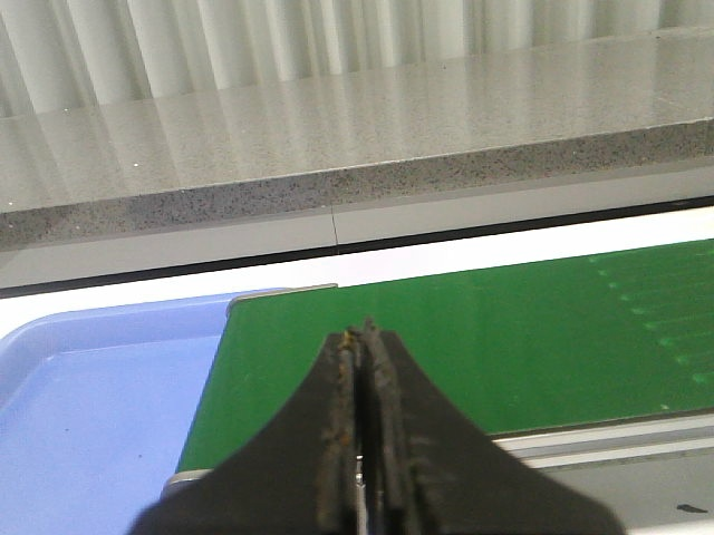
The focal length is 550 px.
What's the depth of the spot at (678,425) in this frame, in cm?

24.3 cm

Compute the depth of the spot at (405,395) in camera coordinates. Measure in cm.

8.7 cm

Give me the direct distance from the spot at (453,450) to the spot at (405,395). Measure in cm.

1.6 cm

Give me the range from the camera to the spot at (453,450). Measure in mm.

72 mm

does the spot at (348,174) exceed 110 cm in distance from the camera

Nope

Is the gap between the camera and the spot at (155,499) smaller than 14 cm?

Nope

